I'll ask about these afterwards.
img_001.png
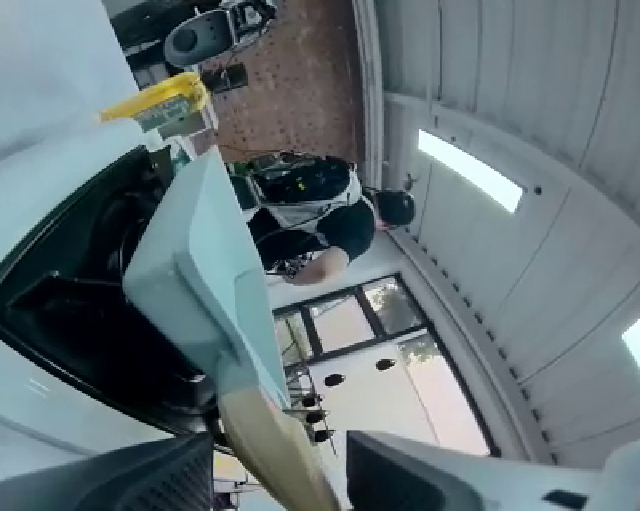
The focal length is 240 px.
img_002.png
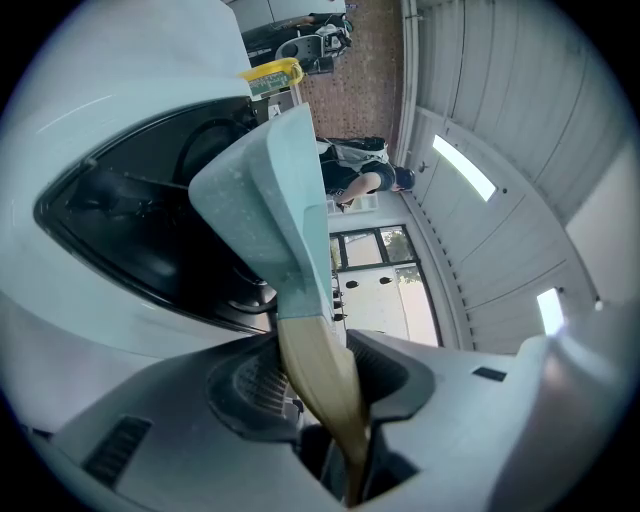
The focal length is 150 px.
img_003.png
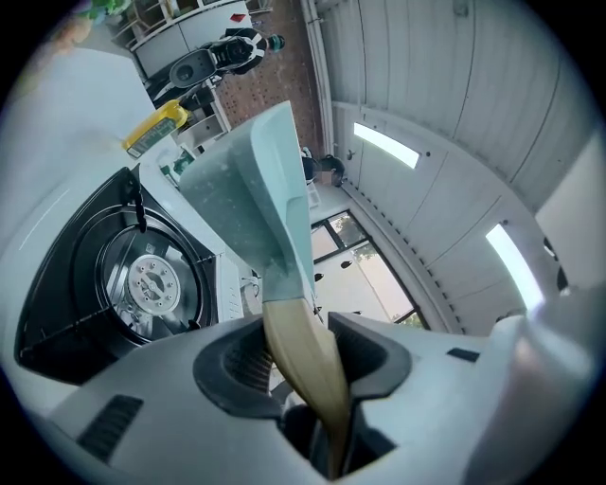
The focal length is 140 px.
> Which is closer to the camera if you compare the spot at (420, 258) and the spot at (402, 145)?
the spot at (402, 145)
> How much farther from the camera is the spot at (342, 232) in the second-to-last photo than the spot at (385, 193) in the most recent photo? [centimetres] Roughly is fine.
94 cm
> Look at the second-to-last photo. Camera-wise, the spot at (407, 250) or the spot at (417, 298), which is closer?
the spot at (417, 298)
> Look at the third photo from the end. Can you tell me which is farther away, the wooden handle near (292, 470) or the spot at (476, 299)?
the spot at (476, 299)
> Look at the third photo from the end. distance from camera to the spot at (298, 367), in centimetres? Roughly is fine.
roughly 251 cm
